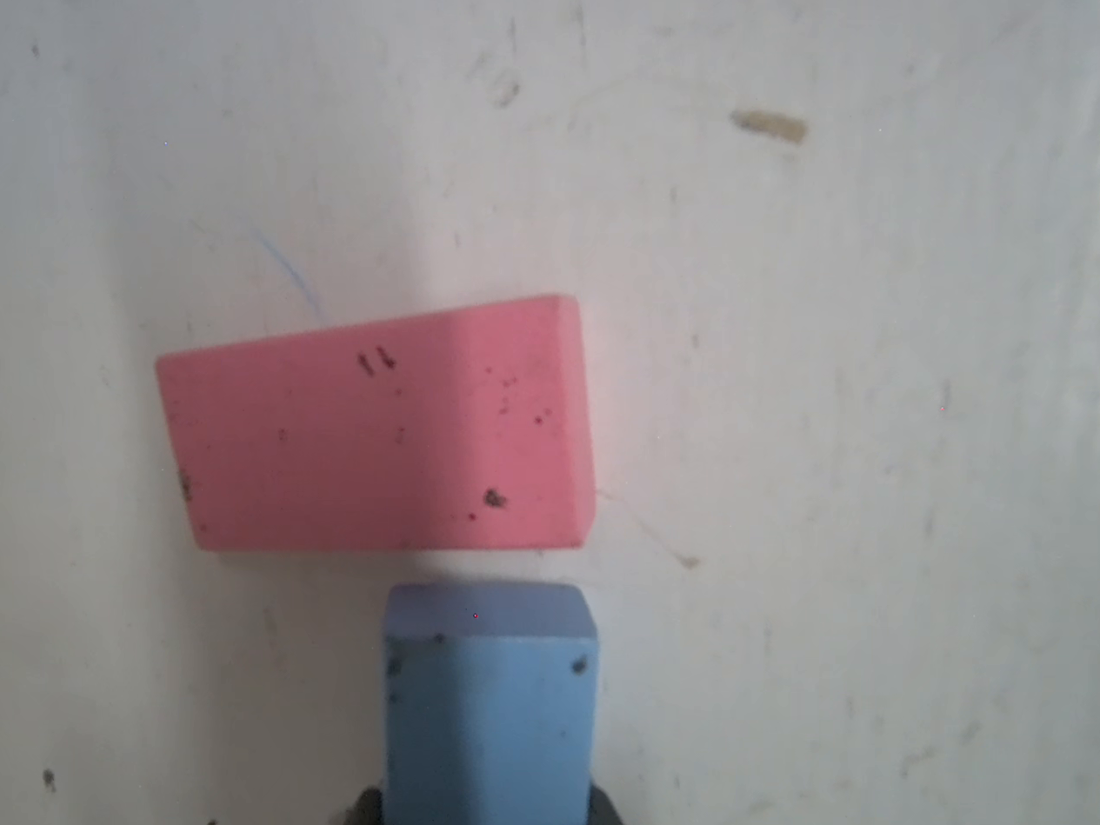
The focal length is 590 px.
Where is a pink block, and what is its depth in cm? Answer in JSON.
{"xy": [382, 429], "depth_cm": 7.5}
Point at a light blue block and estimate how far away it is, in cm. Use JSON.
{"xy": [490, 729], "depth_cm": 7.9}
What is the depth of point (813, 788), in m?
0.084
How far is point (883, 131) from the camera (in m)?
0.064
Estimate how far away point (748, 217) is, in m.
0.070
